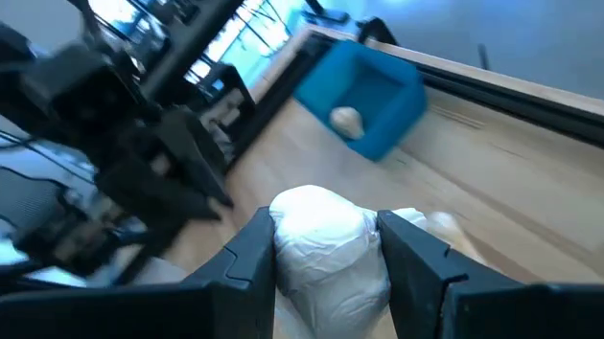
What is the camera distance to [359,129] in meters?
0.45

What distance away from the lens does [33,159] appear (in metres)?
2.94

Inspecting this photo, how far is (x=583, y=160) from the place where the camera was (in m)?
0.27

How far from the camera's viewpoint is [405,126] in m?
0.40

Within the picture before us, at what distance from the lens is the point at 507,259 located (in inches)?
10.91

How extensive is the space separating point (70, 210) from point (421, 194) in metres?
0.33

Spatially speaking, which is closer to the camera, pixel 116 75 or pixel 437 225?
pixel 116 75

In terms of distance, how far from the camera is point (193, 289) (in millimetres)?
34

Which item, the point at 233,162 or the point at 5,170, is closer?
the point at 233,162

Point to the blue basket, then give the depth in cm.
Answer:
[372, 88], 49.2 cm

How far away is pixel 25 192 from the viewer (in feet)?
9.32

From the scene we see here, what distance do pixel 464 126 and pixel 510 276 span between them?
173 mm

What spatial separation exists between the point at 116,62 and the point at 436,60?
0.40 metres

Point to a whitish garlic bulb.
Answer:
(324, 251)

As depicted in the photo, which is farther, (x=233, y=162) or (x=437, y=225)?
(x=233, y=162)

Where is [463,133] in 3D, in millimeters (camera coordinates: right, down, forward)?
(190, -42, 359)

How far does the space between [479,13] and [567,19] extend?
0.37m

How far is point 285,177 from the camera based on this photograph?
0.53 m

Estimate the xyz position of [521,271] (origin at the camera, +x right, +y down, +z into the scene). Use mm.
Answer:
(193, 90, 267)
